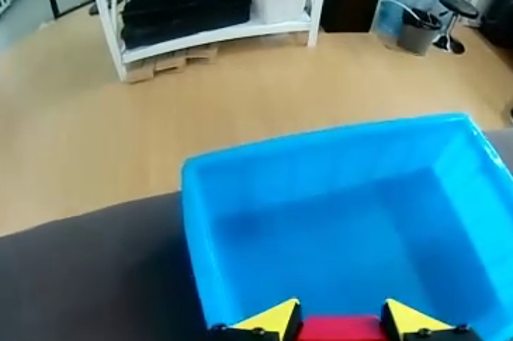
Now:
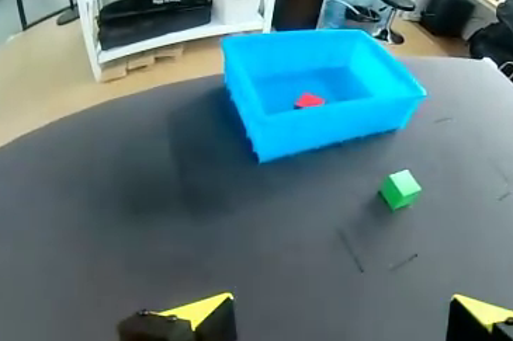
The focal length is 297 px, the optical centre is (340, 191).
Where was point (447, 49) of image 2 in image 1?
[509, 64]
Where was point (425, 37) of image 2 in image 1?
[485, 47]
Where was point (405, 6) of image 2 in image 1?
[467, 12]
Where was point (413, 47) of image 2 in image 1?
[475, 59]
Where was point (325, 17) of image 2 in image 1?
[380, 19]
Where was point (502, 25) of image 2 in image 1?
out of view
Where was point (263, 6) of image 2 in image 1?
[310, 4]
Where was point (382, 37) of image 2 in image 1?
[441, 44]
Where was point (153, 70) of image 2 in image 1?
[185, 72]
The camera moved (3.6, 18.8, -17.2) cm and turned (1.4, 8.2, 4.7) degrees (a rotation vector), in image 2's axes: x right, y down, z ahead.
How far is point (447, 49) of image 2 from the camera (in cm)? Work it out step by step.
In image 1: (509, 64)
Lens distortion: too large to triangulate
Depth ≈ 244.7 cm
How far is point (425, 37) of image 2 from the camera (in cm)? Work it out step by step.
In image 1: (485, 47)
Lens distortion: too large to triangulate
Depth ≈ 246.4 cm
